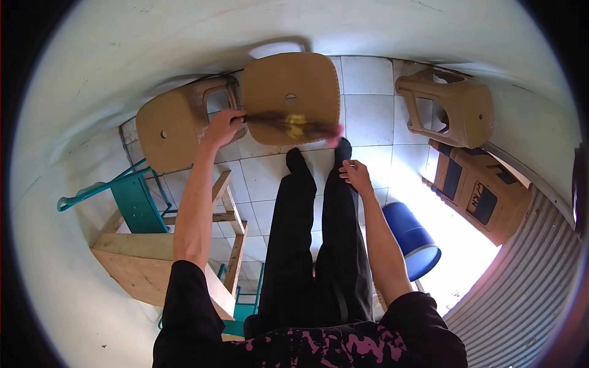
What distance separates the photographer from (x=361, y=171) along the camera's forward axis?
0.548 metres

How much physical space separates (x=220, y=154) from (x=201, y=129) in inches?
21.80

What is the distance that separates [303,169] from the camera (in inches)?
39.61

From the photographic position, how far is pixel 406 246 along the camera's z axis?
86.3cm

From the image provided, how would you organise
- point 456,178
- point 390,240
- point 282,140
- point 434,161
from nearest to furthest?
point 390,240, point 282,140, point 456,178, point 434,161

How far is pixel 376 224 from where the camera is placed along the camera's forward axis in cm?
41.1

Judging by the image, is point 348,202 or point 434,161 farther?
point 434,161

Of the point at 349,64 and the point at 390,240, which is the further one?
the point at 349,64

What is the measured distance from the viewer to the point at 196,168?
0.349m

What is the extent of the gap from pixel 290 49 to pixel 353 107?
45.5 cm

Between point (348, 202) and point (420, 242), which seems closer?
point (348, 202)

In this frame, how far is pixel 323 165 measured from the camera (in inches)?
41.19

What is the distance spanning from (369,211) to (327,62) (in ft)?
1.361

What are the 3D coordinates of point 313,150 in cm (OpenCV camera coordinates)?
(7.6, -22.6, 103.7)

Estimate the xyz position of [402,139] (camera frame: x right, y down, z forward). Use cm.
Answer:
(61.4, -31.0, 97.1)

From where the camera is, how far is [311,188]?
3.139 ft

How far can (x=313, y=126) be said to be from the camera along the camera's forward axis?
0.501 meters

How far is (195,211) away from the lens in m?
0.316

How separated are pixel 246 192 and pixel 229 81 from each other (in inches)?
26.40

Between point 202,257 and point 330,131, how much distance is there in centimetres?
44.8

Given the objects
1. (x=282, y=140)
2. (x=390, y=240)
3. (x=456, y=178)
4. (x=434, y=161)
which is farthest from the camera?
(x=434, y=161)

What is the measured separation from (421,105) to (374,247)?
0.972m

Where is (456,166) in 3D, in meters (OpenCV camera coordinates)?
(0.852, -0.134, 0.753)
